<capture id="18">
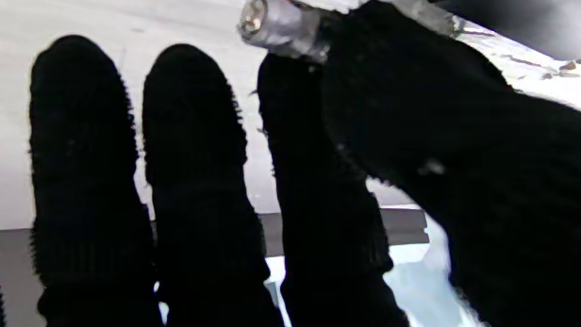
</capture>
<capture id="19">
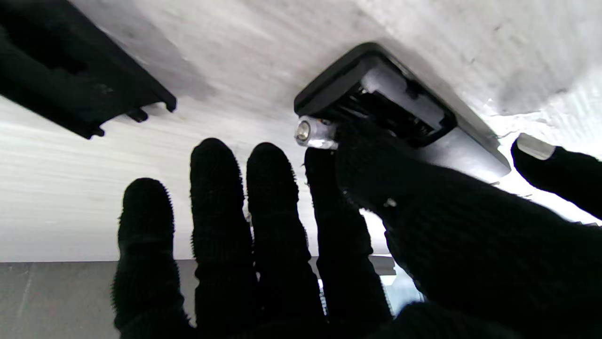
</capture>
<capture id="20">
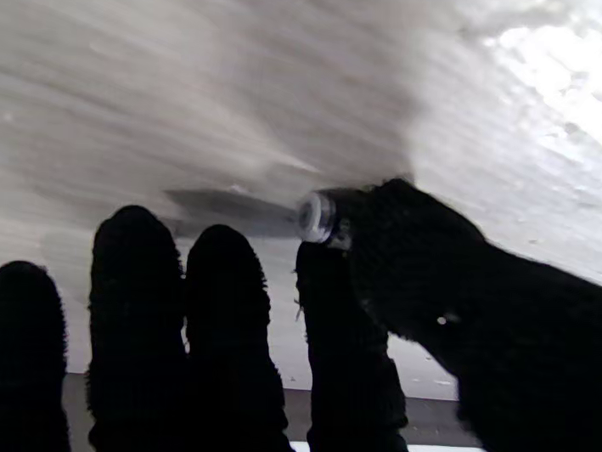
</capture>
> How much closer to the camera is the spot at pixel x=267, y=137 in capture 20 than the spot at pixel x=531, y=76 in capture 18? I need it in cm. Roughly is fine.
17 cm
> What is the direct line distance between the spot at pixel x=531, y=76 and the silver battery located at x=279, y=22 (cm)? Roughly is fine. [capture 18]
approximately 20 cm
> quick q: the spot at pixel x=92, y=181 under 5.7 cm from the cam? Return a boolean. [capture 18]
false
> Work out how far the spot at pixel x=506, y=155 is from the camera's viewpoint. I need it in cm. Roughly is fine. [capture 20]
approximately 9 cm
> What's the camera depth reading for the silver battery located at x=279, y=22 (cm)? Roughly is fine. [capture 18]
approximately 9 cm
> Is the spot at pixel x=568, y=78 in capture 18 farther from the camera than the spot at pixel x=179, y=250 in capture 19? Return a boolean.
false
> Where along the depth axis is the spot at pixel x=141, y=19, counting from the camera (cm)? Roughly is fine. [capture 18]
approximately 13 cm
